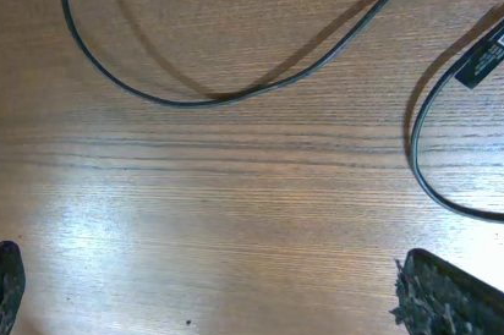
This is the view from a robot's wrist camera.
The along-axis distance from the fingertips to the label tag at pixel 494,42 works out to 13.1cm.
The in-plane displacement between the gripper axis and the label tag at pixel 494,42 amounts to 14.3cm right and 2.4cm up.
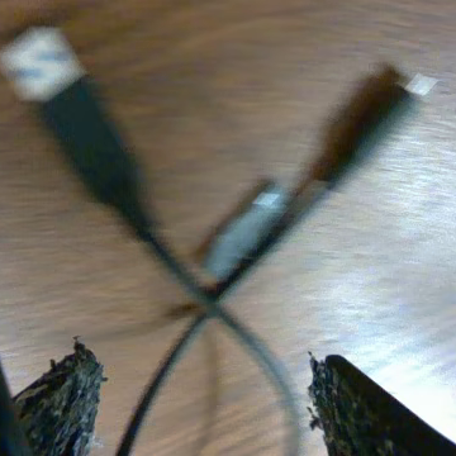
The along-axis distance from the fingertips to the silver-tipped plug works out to 3.3cm.
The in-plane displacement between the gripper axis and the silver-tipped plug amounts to 3.9cm left and 6.5cm up.
